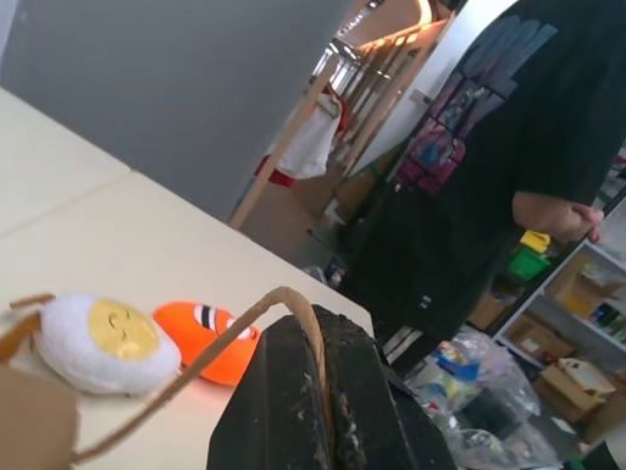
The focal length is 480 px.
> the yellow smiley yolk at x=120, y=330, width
Roughly 4.9 cm.
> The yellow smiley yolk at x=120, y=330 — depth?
Roughly 30.8 cm.
